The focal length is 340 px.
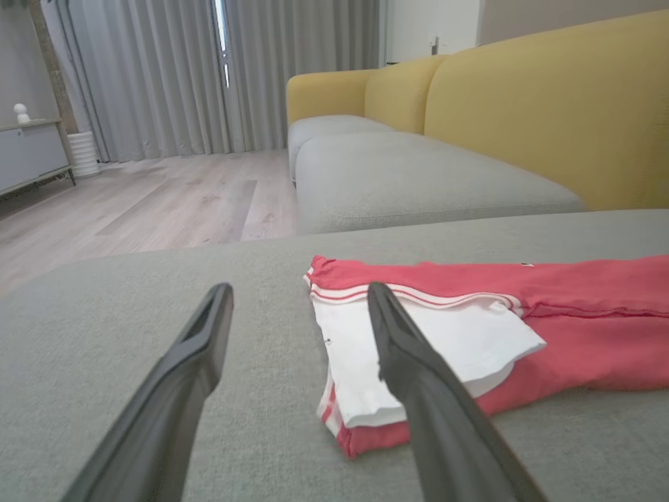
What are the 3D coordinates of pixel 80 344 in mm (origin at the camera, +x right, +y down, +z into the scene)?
(-210, 77, 255)

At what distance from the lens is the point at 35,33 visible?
238.6 cm

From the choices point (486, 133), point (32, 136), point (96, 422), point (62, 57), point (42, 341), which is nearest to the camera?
point (96, 422)

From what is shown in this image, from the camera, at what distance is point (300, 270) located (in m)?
0.35

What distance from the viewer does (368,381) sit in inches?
7.94

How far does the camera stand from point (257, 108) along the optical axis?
3.42 meters

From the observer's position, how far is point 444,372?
73 millimetres

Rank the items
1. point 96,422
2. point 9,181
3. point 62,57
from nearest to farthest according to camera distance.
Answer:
point 96,422 < point 9,181 < point 62,57

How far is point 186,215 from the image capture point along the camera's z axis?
1.71 m

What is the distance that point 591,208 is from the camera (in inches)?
29.86

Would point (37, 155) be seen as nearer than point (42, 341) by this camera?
No

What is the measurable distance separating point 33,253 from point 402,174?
5.134 feet

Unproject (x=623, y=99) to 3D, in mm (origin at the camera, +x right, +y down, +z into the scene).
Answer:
(541, -285, 681)

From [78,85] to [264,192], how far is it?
8.681 ft

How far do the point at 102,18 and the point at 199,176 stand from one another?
1.97m

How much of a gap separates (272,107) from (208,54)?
29.91 inches

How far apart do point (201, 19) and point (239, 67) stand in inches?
20.20

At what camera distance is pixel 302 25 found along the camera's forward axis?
125.75 inches

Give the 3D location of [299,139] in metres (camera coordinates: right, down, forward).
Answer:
(-0.193, -0.603, 1.860)

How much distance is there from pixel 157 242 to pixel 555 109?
4.652 ft

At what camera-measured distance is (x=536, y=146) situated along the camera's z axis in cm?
91.0

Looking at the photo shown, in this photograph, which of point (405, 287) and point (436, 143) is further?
point (436, 143)
